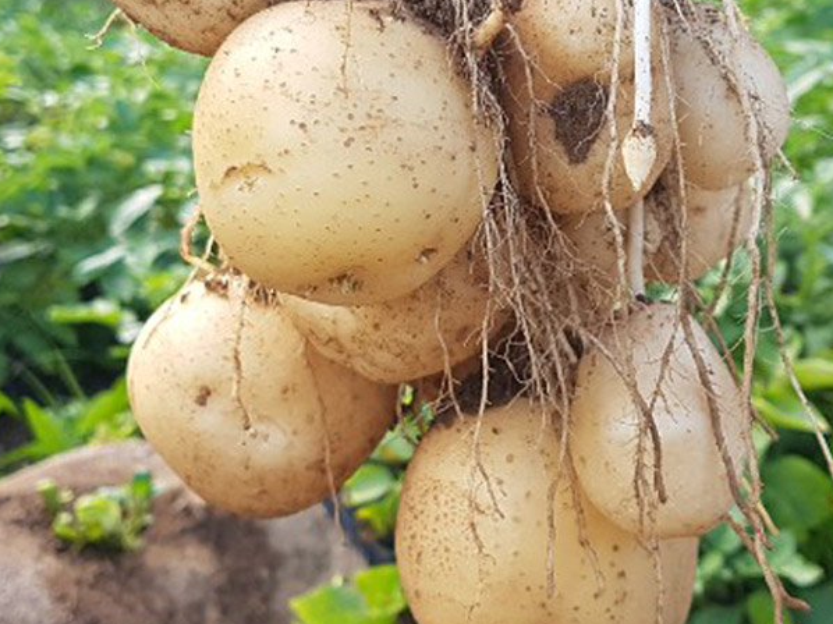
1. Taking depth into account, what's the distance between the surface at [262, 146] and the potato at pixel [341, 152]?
20 mm
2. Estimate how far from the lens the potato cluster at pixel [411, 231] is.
486 mm
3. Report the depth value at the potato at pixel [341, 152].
482 mm
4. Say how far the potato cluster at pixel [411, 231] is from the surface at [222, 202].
49 mm
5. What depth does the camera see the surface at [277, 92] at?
484 mm
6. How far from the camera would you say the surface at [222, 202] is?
492 mm
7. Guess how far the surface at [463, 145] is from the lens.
490 mm
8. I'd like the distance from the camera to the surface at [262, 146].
485 mm
